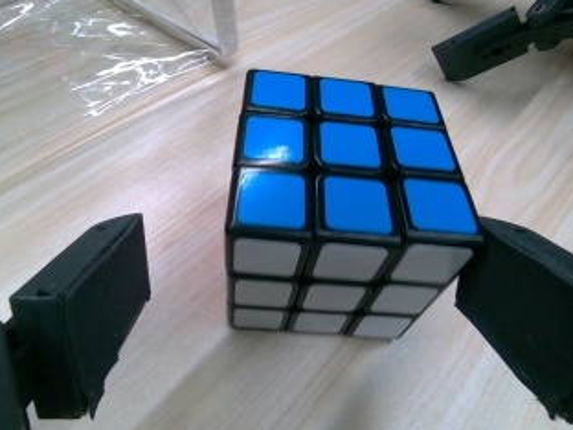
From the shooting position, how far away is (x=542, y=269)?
0.071m

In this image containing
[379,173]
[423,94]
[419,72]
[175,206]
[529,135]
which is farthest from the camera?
[419,72]

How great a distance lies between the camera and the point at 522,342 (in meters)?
0.076

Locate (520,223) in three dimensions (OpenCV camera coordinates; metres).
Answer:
(0.099, 0.003, 0.172)

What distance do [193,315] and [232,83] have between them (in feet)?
0.407

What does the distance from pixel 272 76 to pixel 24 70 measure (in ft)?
0.516

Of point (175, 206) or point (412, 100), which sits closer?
point (412, 100)

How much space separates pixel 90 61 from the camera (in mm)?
200

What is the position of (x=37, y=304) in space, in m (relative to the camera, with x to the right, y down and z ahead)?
(-0.039, 0.014, 0.060)

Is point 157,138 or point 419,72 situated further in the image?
point 419,72

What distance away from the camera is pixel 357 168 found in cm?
8.6

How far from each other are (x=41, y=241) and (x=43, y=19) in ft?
0.495

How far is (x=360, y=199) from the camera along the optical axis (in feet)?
0.268

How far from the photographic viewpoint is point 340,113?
0.098 metres

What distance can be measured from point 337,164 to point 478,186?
4.81 inches

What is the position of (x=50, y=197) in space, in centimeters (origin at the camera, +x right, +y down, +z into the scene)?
(-9.1, -0.7, 14.9)

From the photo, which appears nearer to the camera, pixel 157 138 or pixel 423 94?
pixel 423 94

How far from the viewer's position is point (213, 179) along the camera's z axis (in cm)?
16.5

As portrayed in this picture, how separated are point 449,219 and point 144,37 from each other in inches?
7.96

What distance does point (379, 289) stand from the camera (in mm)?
92

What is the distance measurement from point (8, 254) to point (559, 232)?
0.704ft

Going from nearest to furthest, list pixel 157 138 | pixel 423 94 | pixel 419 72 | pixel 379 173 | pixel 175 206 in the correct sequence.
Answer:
pixel 379 173 → pixel 423 94 → pixel 175 206 → pixel 157 138 → pixel 419 72

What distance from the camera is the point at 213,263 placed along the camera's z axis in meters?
0.142
